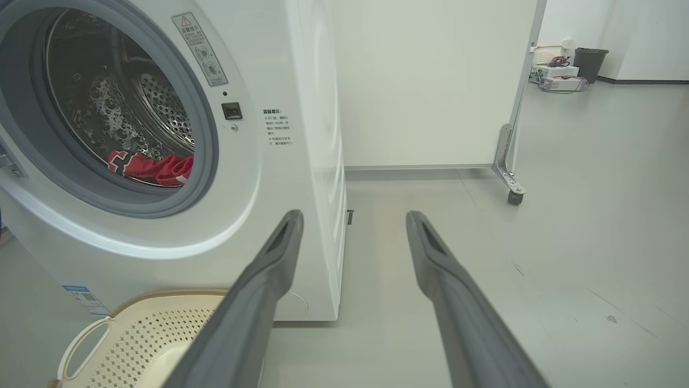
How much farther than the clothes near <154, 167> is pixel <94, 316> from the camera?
145 millimetres.
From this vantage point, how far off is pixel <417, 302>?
580 millimetres.
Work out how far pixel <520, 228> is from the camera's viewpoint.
742 millimetres.
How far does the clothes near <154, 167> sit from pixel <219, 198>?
166 millimetres.
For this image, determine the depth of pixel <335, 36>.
750 millimetres.
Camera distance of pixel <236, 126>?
328 millimetres.
